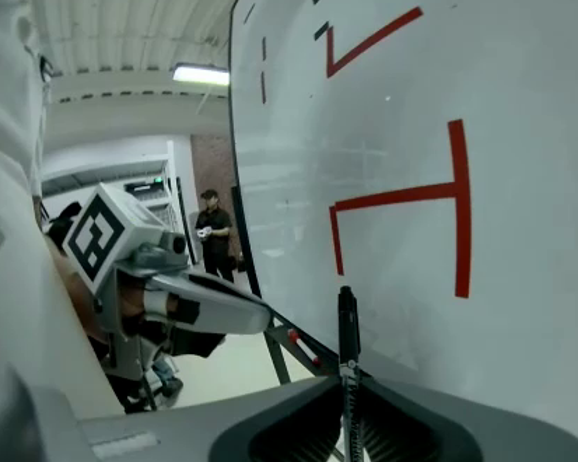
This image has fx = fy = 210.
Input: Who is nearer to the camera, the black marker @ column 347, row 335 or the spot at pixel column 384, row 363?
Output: The black marker @ column 347, row 335, it seems.
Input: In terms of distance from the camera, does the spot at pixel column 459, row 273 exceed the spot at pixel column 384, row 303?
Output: no
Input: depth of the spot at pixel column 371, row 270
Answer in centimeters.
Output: Estimated at 19.3 cm.
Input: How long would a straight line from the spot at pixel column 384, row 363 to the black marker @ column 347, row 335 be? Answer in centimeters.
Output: Straight line: 13.1 cm.
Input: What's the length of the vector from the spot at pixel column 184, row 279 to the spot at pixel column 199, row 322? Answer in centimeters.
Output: They're about 4.9 cm apart.
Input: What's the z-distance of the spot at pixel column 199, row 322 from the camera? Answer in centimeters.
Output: Approximately 16.3 cm.
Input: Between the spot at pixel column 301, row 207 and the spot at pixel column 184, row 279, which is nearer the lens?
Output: The spot at pixel column 184, row 279, it seems.
